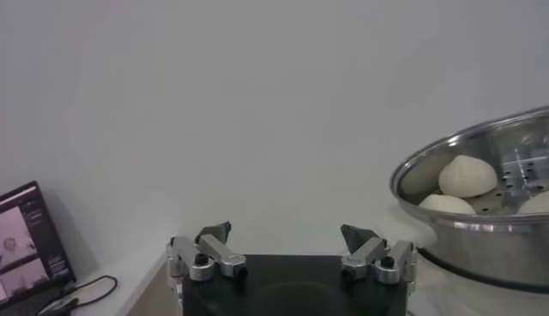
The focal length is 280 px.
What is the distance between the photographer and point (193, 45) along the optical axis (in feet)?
2.113

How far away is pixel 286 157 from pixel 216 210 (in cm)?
21.5

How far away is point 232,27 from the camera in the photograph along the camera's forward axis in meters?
0.634

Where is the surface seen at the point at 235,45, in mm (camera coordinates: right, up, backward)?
(-88, 265, -638)

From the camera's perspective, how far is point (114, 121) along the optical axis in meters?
0.679

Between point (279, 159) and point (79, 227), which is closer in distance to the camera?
point (279, 159)

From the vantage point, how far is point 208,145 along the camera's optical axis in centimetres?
67.1

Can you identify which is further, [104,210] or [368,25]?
[104,210]

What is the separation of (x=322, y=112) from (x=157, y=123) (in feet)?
1.276

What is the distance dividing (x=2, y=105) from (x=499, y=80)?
116.9cm

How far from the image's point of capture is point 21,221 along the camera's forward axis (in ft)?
2.283

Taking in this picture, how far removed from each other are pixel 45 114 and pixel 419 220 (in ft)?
2.739

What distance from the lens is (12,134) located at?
69.8 centimetres

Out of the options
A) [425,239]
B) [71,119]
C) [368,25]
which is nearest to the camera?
[425,239]

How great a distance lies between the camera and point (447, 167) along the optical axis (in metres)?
0.448

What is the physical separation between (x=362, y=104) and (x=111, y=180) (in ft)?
2.069

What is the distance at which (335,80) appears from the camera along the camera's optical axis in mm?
635

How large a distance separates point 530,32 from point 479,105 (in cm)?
17.4

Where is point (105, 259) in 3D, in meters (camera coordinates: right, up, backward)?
(-0.436, -0.250, -0.726)

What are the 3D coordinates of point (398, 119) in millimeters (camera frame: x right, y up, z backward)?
(281, 97, -640)

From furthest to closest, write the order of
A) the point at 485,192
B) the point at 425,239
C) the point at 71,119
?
the point at 71,119
the point at 485,192
the point at 425,239

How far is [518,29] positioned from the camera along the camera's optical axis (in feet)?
1.967

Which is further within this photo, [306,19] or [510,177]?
[306,19]
